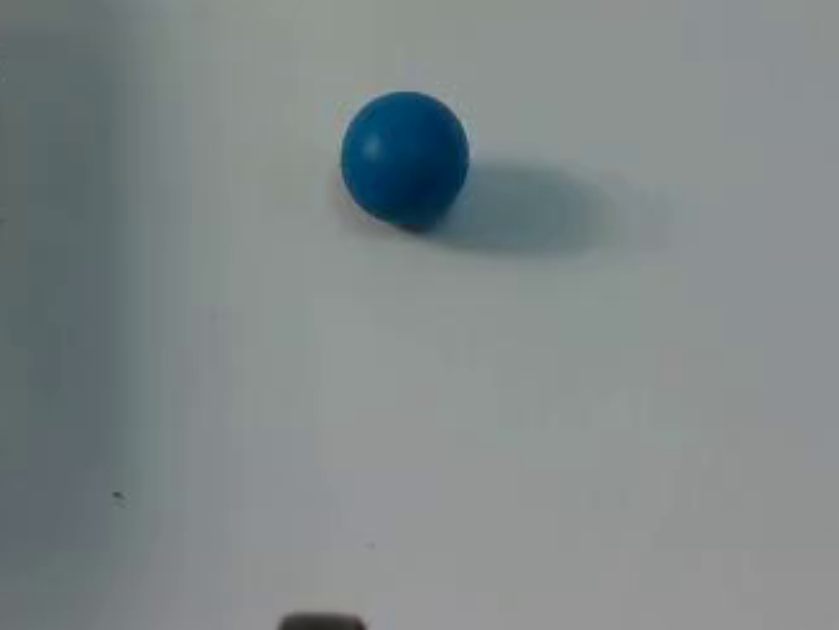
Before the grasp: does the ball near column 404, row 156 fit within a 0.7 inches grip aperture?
No
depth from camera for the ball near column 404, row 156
~0.475 meters
